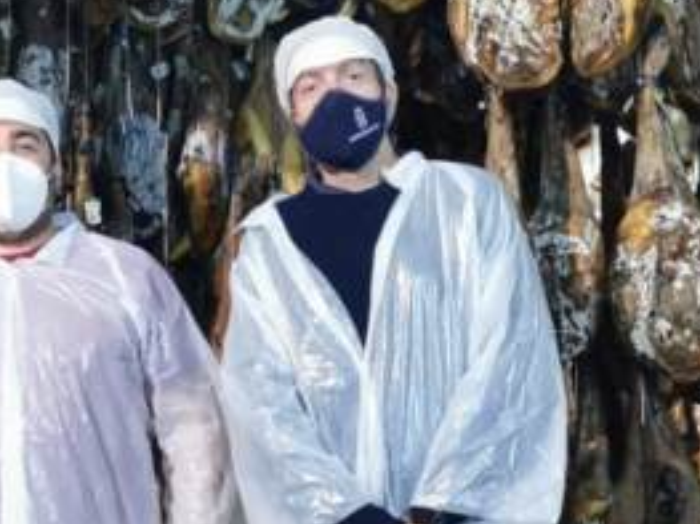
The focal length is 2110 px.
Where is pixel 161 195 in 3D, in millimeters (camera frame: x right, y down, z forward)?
(-449, -158, 4987)

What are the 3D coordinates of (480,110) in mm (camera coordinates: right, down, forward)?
(305, -358, 5003)

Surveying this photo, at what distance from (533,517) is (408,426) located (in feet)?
0.85

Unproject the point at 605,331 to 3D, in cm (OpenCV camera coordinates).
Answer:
(56, 15, 466)

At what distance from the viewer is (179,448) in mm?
3830

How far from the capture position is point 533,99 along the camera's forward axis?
476cm

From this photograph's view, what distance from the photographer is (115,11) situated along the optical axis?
16.4ft

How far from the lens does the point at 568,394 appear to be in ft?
15.1

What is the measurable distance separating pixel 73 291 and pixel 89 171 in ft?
3.89

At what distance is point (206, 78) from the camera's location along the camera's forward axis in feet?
16.5

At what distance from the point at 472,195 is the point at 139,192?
1.41 meters

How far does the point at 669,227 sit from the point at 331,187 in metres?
0.86

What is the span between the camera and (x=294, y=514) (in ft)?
11.8

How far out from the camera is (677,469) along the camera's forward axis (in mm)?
4392

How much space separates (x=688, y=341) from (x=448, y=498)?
0.94 meters

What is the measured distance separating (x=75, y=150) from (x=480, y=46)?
103 cm

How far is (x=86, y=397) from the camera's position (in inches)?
147

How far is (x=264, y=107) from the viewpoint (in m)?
5.00

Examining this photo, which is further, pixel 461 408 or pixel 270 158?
pixel 270 158
